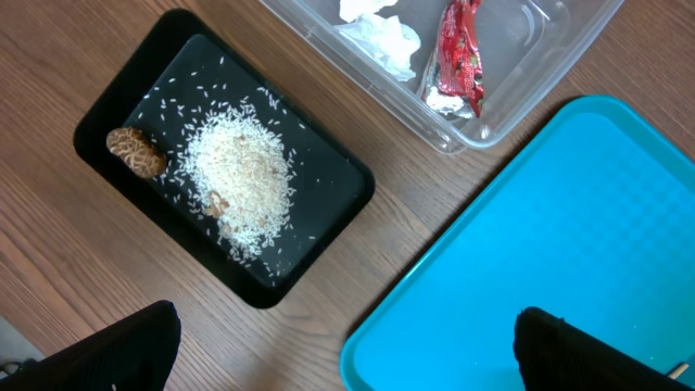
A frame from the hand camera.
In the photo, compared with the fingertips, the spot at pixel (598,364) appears lower.
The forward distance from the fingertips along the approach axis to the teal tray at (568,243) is 9.7 in.
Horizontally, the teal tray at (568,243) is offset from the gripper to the right.
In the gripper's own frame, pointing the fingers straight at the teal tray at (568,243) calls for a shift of 9.3 in right and 5.5 in down.
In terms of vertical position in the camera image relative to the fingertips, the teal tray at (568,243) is further up.
